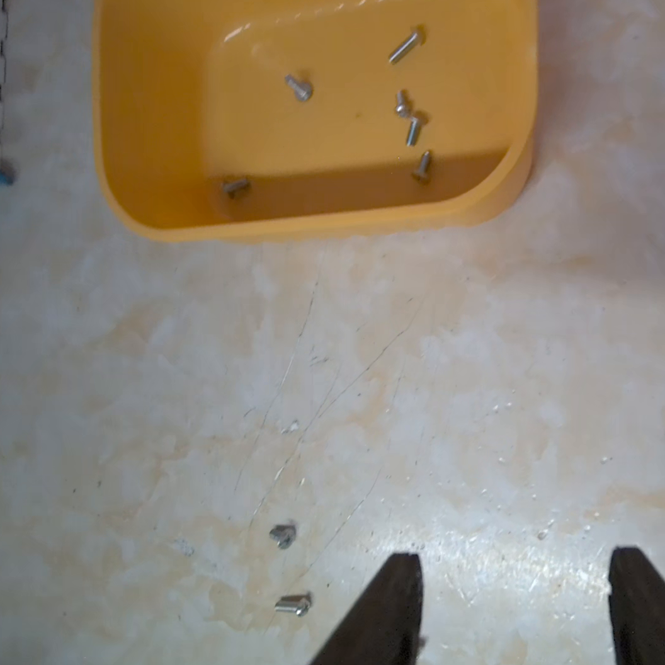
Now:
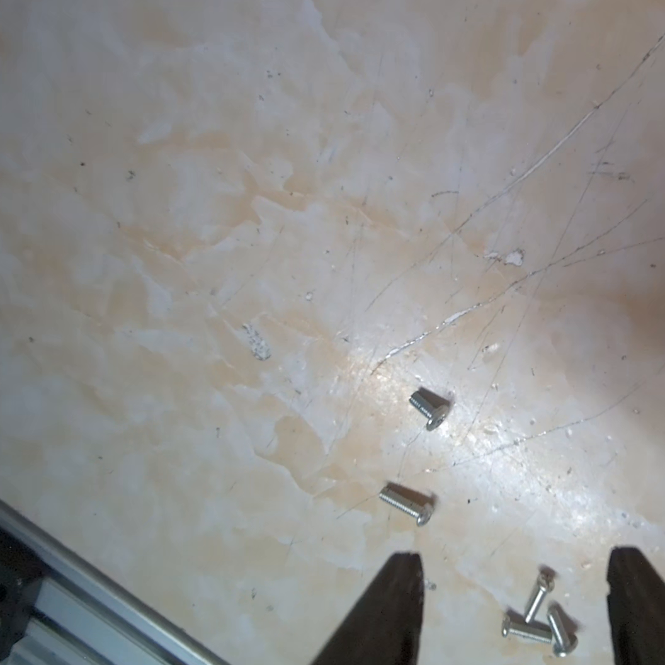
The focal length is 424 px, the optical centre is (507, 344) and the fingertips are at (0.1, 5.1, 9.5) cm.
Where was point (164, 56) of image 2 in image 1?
[102, 414]
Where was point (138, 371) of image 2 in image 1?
[126, 601]
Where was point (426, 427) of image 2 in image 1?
[287, 549]
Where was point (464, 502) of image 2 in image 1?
[325, 587]
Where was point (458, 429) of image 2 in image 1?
[304, 540]
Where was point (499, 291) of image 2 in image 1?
[294, 448]
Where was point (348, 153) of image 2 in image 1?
[199, 416]
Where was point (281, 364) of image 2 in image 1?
[201, 552]
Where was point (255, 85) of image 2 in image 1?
[147, 406]
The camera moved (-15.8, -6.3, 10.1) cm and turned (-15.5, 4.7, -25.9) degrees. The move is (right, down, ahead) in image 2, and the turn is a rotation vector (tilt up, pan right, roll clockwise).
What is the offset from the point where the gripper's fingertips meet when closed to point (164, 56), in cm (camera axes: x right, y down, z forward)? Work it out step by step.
In image 1: (102, 414)
Lens distortion: small
Without the rotation = (102, 414) rotated by (15.5, -4.7, 25.9) degrees = (44, 83)
Parallax in x = 44 - 164 = -120 px
Pixels from centre = 44 - 507 = -463 px
Depth = (focal length * move right - pixels from centre * move ahead) / parallax = (424 * (-15.8) - (-463) * 10.1) / (-120) = (-6699.2 - (-4676.3)) / (-120) = -2022.9 / (-120) = 16.9 cm
Right of the camera ~ -13.8 cm
Down from the camera ~ -10.7 cm
Offset = (right, down, depth) - fingertips = (-13.8, -10.7, 16.9) - (0.1, 5.1, 9.5) = (-13.9, -15.8, 7.4) cm
Would the fingertips close on that exact spot? no
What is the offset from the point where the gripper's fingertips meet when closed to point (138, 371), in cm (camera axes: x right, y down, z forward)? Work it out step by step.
In image 1: (126, 601)
Lens distortion: small
Without the rotation = (126, 601) rotated by (15.5, -4.7, 25.9) degrees = (36, 288)
Parallax in x = 36 - 138 = -102 px
Pixels from centre = 36 - 507 = -471 px
Depth = (focal length * move right - pixels from centre * move ahead) / parallax = (424 * (-15.8) - (-471) * 10.1) / (-102) = (-6699.2 - (-4757.1)) / (-102) = -1942.1 / (-102) = 19.0 cm
Right of the camera = (x - centre x) * depth / focal length = (138 - 507) * 19.0 / 424 = -16.5 cm
Down from the camera = (y - centre y) * depth / focal length = (371 - 344) * 19.0 / 424 = 1.2 cm
Offset = (right, down, depth) - fingertips = (-16.5, 1.2, 19.0) - (0.1, 5.1, 9.5) = (-16.6, -3.9, 9.5) cm
Would the fingertips close on that exact spot? no
